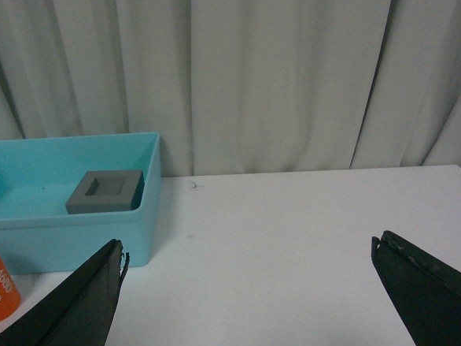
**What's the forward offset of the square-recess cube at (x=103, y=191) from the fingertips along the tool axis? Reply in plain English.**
Along the gripper's pointing direction, the square-recess cube at (x=103, y=191) lies ahead of the fingertips by 31.2 centimetres.

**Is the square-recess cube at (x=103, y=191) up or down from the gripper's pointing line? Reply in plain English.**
For pointing at the square-recess cube at (x=103, y=191), the required vertical shift in the gripper's own frame is down.

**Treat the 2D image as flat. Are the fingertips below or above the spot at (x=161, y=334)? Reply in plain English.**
In the 2D image, the fingertips are above the spot at (x=161, y=334).

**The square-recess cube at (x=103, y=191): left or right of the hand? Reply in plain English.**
From the hand's current position, the square-recess cube at (x=103, y=191) is to the left.

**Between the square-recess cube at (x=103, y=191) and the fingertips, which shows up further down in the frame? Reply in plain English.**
The fingertips are further down in the frame.

